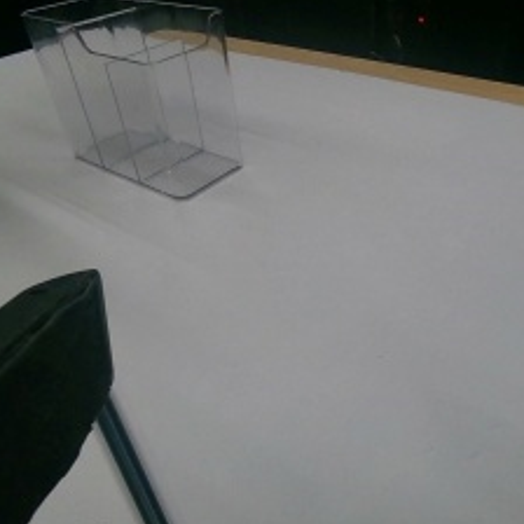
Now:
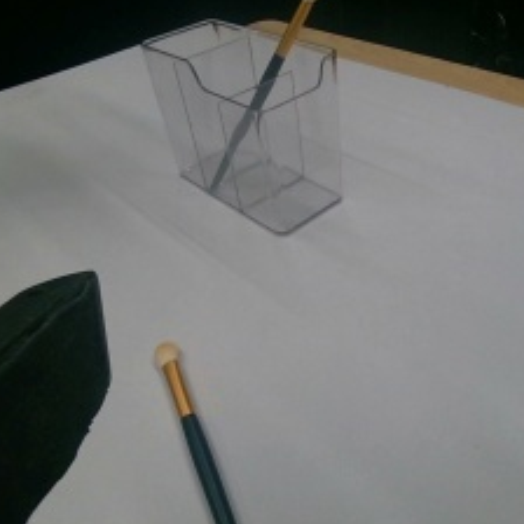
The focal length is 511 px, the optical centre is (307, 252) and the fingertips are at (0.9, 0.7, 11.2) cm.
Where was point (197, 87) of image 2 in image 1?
[83, 50]
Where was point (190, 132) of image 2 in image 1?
[83, 112]
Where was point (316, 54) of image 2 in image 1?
[203, 13]
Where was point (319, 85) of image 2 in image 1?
[208, 42]
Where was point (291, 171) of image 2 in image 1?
[189, 146]
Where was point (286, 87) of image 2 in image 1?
[176, 51]
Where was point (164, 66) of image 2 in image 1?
[48, 34]
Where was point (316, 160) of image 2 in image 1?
[215, 136]
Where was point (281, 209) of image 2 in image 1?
[181, 177]
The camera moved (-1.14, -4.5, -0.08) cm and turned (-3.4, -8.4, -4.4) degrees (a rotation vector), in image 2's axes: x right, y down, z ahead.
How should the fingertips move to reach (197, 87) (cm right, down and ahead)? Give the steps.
Same point in image 1: (83, 50)
Lens distortion: small
With the camera's turn undone = (83, 50) rotated by (3.4, 8.4, 4.4) degrees = (179, 12)
Disparity in y = 12 − 87 = -75 px
Pixels from centre = 12 − 252 = -240 px
Depth = (focal length × move down − pixels from centre × move ahead) ÷ disparity = (511 × (-4.5) − (-240) × (-0.08)) ÷ (-75) = (-2299.5 − 19.2) ÷ (-75) = -2318.7 ÷ (-75) = 30.9 cm
Right of the camera = (x − centre x) × depth ÷ focal length = (197 − 307) × 30.9 ÷ 511 = -6.7 cm
Down from the camera = (y − centre y) × depth ÷ focal length = (87 − 252) × 30.9 ÷ 511 = -10.0 cm
Offset = (right, down, depth) − fingertips = (-6.7, -10.0, 30.9) − (0.9, 0.7, 11.2) = (-7.6, -10.7, 19.7) cm
Between the fingers? no
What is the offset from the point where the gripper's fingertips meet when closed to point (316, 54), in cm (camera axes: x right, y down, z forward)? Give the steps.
Same point in image 1: (203, 13)
Lens distortion: small
With the camera's turn undone = (203, 13) rotated by (3.4, 8.4, 4.4) degrees = (297, -25)
Disparity in y = -25 − 54 = -79 px
Pixels from centre = -25 − 252 = -277 px
Depth = (focal length × move down − pixels from centre × move ahead) ÷ disparity = (511 × (-4.5) − (-277) × (-0.08)) ÷ (-79) = (-2299.5 − 22.16) ÷ (-79) = -2321.66 ÷ (-79) = 29.4 cm
Right of the camera = (x − centre x) × depth ÷ focal length = (316 − 307) × 29.4 ÷ 511 = 0.5 cm
Down from the camera = (y − centre y) × depth ÷ focal length = (54 − 252) × 29.4 ÷ 511 = -11.4 cm
Offset = (right, down, depth) − fingertips = (0.5, -11.4, 29.4) − (0.9, 0.7, 11.2) = (-0.4, -12.1, 18.2) cm
Between the fingers? no
